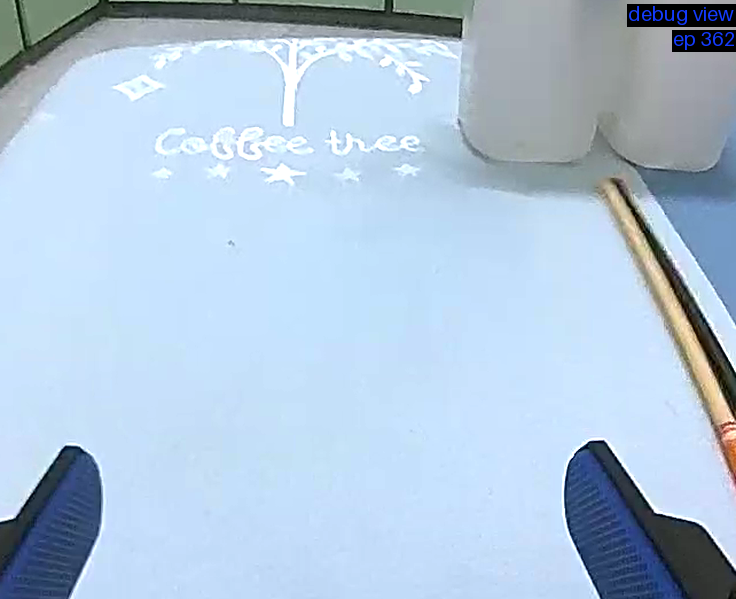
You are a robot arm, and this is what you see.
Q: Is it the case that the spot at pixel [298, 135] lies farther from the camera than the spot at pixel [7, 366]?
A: Yes
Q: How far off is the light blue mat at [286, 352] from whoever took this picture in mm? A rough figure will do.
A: 232 mm
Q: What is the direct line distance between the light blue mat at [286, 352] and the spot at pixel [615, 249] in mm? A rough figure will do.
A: 145 mm
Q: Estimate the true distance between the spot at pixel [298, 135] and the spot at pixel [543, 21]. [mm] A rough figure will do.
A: 134 mm
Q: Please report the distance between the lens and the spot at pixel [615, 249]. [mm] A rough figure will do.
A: 282 mm
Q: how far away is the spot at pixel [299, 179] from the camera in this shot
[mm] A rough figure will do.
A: 314 mm
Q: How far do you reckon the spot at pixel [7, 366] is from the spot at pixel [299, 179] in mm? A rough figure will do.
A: 154 mm
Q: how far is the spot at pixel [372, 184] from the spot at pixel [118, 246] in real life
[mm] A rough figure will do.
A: 114 mm
